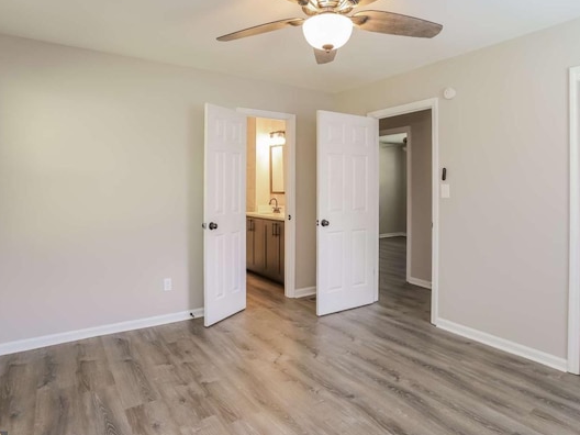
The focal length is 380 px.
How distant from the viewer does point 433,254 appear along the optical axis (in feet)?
11.7

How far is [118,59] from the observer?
3.30 metres

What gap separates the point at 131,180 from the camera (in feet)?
11.1

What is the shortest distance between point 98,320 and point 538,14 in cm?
403

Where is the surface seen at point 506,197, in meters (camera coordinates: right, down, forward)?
(1.69, -0.16, 2.99)

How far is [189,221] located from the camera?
369cm

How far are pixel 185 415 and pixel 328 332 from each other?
1.58 m

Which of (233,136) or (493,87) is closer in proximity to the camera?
(493,87)

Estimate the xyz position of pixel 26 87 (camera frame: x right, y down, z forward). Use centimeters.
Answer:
(-202, -100, 294)

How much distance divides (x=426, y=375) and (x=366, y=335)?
0.77 meters

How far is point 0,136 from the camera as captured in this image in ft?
9.36

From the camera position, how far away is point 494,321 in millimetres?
3085

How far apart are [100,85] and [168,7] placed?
1165 millimetres

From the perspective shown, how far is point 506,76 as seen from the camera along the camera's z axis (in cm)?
296

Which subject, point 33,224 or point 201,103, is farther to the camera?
point 201,103

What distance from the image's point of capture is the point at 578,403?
2.25m

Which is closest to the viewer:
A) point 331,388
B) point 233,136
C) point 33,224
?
point 331,388

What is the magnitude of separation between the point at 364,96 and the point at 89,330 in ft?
11.6

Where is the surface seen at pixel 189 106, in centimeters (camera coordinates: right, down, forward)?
(-96, -106, 366)

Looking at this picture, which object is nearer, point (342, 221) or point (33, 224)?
point (33, 224)

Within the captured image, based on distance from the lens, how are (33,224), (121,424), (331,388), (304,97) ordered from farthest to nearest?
(304,97)
(33,224)
(331,388)
(121,424)

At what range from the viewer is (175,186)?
3.60 metres

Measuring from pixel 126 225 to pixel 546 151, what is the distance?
3388 mm
